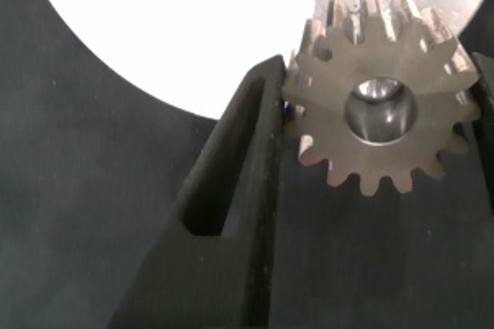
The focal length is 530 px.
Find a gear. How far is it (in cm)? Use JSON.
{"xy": [381, 74], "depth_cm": 10.5}
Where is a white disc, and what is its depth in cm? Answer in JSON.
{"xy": [179, 23], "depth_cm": 15.7}
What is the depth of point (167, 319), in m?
0.065
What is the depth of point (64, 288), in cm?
20.1
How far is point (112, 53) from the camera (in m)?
0.161
